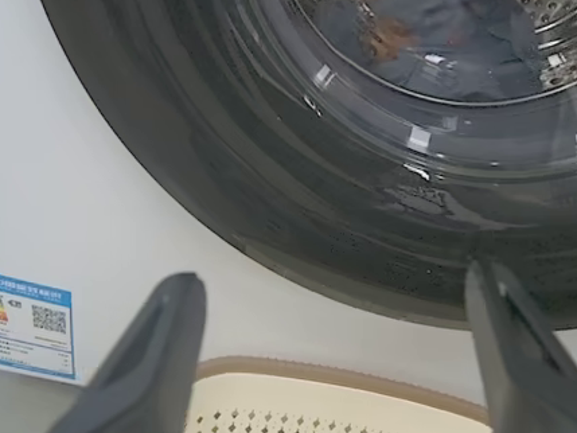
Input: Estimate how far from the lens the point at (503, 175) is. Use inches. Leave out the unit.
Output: 15
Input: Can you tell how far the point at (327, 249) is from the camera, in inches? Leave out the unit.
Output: 15
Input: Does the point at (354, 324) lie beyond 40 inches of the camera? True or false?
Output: false
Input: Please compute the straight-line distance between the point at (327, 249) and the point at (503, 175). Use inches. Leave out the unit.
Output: 4
